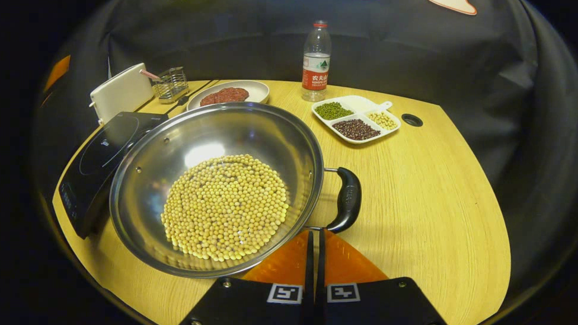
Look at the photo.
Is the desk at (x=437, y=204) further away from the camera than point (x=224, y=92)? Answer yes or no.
no
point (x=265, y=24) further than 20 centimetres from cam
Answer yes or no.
yes
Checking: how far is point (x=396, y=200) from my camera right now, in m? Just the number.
0.22
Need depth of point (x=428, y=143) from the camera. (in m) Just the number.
0.30
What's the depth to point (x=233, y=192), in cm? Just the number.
23
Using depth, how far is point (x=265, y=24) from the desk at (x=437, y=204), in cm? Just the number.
63
